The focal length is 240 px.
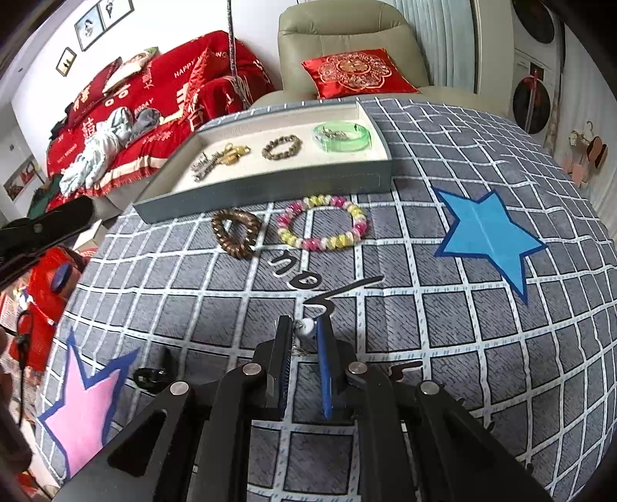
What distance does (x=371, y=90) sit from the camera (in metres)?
0.690

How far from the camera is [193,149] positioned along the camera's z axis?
1.135ft

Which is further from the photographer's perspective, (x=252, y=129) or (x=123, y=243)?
(x=252, y=129)

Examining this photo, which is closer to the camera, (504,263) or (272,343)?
(272,343)

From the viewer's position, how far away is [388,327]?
134mm

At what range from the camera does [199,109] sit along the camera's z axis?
29.20 inches

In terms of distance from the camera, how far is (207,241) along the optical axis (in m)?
0.209

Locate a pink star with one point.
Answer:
(87, 402)

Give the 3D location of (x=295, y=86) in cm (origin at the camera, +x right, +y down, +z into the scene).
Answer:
(-3.4, -87.2, 92.9)

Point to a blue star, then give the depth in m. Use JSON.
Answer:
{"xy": [488, 235], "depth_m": 0.156}

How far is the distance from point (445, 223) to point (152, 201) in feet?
0.966

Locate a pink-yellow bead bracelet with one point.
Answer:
[321,228]

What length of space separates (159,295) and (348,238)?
6.54 inches

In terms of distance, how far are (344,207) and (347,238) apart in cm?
4.1

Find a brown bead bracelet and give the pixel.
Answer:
[235,231]

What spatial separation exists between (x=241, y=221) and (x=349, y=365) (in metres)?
0.167

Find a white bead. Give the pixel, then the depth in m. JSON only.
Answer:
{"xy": [307, 328], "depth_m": 0.128}

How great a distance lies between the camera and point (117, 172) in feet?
3.042

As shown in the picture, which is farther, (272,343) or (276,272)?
(276,272)

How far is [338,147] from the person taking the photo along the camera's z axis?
10.04 inches

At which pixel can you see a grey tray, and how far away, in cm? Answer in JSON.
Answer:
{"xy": [270, 184], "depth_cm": 20.5}

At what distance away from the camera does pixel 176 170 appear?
12.21 inches

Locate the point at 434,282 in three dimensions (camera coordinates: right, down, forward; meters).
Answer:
(0.091, 0.012, 0.145)
